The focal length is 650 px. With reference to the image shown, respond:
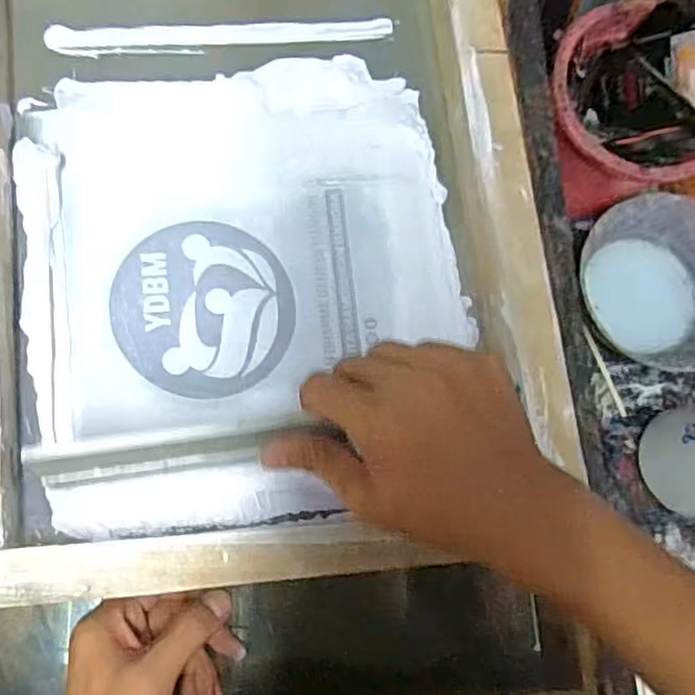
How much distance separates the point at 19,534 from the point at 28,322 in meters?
0.130

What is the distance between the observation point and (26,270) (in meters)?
0.384

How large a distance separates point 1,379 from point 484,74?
35.8 centimetres

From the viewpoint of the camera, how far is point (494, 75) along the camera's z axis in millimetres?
466

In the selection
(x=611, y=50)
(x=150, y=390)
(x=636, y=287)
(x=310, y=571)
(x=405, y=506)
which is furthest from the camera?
(x=636, y=287)

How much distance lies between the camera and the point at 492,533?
0.960 feet

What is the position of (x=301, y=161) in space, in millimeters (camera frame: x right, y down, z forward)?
(-36, -123, 459)

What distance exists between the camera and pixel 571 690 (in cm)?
43.4

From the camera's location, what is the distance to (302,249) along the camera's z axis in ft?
1.451

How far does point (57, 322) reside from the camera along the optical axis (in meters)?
0.385

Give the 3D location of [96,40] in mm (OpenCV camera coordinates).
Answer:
(-174, -207, 448)

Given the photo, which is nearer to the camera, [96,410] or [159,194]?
[96,410]

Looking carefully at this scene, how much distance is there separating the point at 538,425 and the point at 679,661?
6.04 inches

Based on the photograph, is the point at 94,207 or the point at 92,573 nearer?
the point at 92,573

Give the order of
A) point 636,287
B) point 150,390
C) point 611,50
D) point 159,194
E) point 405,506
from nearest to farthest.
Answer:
point 405,506 → point 150,390 → point 159,194 → point 611,50 → point 636,287

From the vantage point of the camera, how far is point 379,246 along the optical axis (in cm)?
45.5

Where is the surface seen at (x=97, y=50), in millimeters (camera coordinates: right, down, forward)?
(-173, -200, 446)

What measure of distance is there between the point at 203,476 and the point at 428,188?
24.7cm

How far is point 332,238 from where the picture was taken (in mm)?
449

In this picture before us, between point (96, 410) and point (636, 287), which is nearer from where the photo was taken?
point (96, 410)

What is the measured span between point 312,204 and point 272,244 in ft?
0.131

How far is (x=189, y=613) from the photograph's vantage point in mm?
319

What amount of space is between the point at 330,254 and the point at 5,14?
278 millimetres
